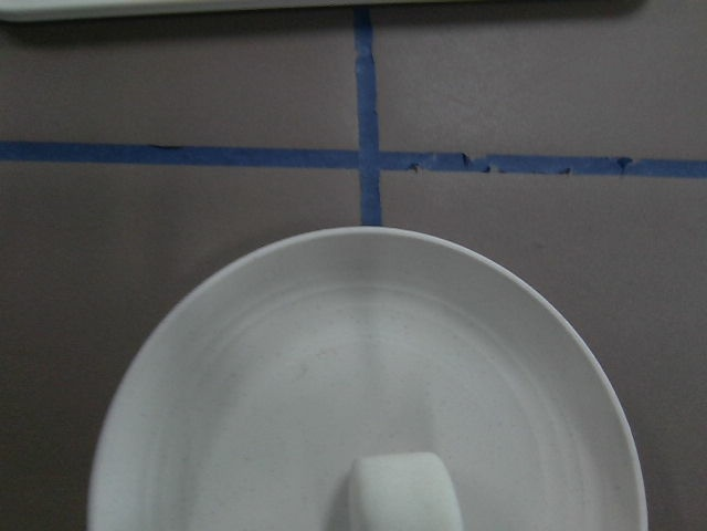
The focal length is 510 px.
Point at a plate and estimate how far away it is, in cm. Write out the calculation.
Location: (276, 376)
Edge pixels: (124, 378), (607, 378)
Size in the image = 607 - 124 = 483 px
Physical size ≈ 18.7 cm
Distance = focal length × physical size / size in the image = 510 × 18.7 / 483 = 19.7 cm
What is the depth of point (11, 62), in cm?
25.3
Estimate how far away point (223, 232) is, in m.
0.237
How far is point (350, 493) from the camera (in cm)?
20.5
